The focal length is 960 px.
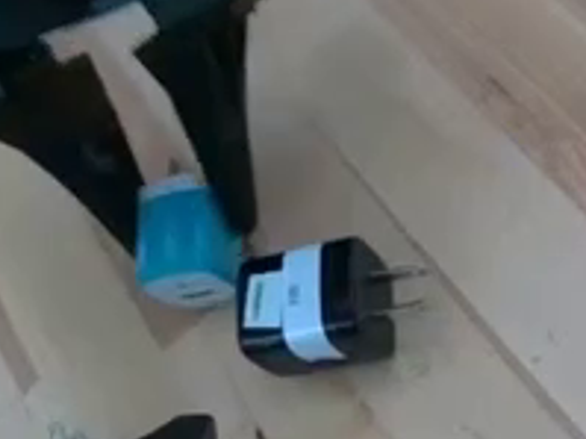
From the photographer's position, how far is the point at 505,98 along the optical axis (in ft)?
1.023

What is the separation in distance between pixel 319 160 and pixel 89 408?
0.381ft

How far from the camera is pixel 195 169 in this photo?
360 mm

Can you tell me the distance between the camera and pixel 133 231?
0.323 meters

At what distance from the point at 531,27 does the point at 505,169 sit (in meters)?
0.053

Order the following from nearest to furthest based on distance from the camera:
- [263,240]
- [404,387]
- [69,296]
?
[404,387] → [263,240] → [69,296]

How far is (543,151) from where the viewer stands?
0.975ft

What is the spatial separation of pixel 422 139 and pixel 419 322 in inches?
2.54

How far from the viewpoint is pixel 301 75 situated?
35.5 centimetres

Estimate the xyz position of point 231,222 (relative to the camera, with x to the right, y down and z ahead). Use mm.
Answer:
(-19, 1, 314)

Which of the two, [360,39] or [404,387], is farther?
[360,39]

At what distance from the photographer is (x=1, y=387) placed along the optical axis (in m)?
0.356

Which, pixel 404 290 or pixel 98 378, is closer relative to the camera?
pixel 404 290

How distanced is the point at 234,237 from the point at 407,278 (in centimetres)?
5.9

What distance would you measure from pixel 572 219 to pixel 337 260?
0.073 meters

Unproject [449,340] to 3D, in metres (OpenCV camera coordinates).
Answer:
(0.048, 0.037, 0.285)

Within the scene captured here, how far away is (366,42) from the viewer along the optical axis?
347mm

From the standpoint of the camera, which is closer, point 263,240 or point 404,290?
point 404,290

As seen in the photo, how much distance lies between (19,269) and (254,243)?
10.1 cm

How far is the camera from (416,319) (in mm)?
293

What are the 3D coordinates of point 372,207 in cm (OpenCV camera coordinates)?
(2.7, -0.4, 31.7)

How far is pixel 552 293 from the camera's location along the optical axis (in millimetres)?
276

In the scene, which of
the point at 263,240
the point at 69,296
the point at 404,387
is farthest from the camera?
the point at 69,296
